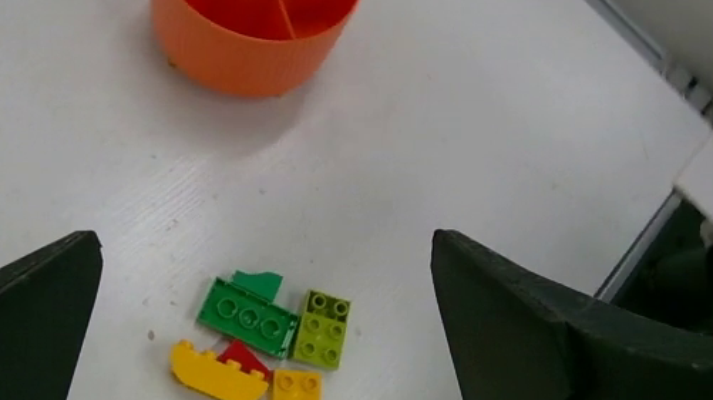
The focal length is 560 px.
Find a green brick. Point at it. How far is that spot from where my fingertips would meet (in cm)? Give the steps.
Where the fingertips would meet: pixel (260, 242), depth ≈ 14.9 cm
Green brick: pixel (236, 312), depth ≈ 37.1 cm
Forward = object depth − fingertip depth = 37.1 − 14.9 = 22.2 cm
Right of the fingertips ≈ -2.5 cm
Down from the fingertips ≈ 7.1 cm
Straight-line distance = √(forward² + right² + down²) = √(22.2² + (-2.5)² + 7.1²) = 23.4 cm
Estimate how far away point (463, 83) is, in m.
0.51
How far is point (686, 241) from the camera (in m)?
0.51
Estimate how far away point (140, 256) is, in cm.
37.5
